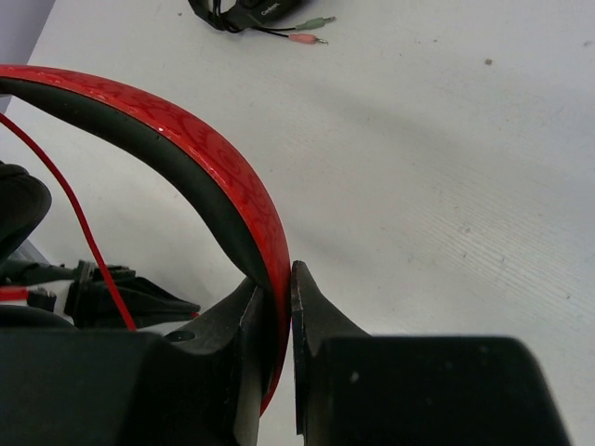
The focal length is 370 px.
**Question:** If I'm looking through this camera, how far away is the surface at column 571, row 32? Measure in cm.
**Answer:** 30.9 cm.

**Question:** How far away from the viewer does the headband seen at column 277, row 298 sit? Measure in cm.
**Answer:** Looks like 11.4 cm.

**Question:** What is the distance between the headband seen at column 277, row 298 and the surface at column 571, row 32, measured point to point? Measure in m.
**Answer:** Close to 0.363 m.

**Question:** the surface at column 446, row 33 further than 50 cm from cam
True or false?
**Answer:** False.

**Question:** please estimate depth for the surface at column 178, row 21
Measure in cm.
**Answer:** About 50.4 cm.

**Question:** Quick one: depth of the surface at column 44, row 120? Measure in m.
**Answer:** Approximately 0.607 m.

